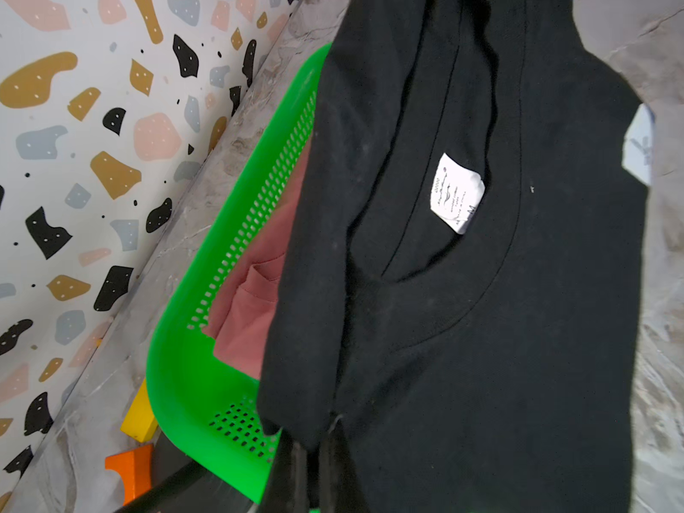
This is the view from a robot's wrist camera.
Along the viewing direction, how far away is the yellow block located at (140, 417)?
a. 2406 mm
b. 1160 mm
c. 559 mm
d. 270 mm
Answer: d
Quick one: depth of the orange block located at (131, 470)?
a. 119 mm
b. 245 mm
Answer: b
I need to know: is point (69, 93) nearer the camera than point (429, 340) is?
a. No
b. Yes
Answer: a
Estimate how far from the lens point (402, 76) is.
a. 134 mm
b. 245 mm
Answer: a
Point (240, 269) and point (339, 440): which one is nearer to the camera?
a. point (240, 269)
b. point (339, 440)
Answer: b
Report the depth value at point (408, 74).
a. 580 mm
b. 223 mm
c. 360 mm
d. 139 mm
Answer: d
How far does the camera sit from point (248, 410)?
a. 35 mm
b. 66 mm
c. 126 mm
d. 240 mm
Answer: d
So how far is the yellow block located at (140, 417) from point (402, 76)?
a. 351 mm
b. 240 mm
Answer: a
